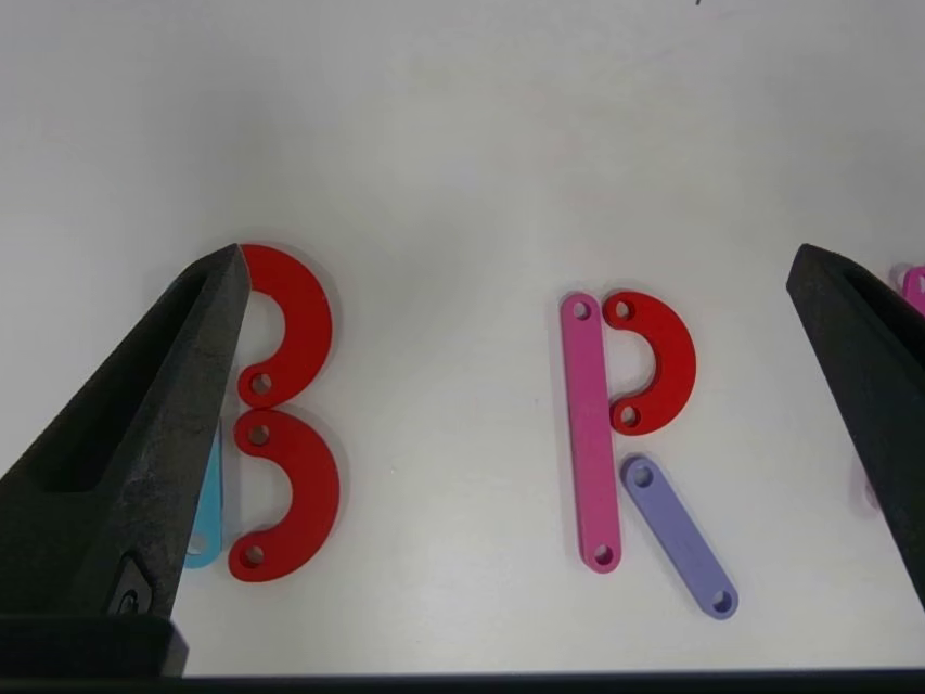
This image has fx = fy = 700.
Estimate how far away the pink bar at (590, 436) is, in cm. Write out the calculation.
Real span: about 13.1 cm
Edge pixels: (579, 292), (602, 571)
Span in the image = sqrt((602 - 579)^2 + (571 - 292)^2) = 280 px
Distance = focal length * real span / span in the image = 700 * 13.1 / 280 = 32.8 cm
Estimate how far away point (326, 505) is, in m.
0.30
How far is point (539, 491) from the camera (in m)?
0.33
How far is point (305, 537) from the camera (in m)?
0.30
